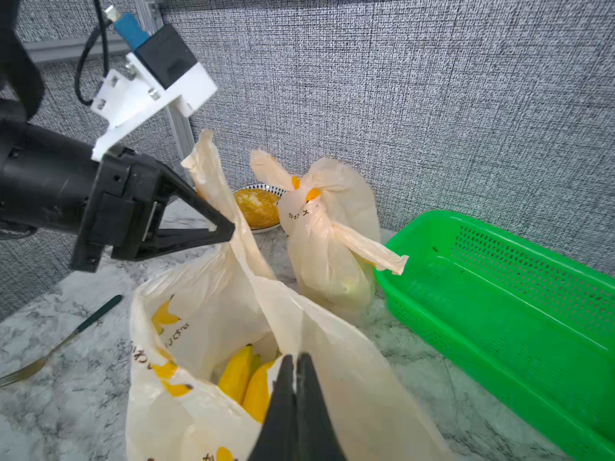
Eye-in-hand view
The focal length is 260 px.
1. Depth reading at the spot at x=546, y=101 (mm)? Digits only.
447
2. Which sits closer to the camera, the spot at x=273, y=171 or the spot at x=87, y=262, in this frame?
spot at x=87, y=262
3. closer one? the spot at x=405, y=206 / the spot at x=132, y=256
spot at x=132, y=256
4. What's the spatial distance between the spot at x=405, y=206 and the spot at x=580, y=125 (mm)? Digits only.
317
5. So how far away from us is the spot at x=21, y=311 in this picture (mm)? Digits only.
497
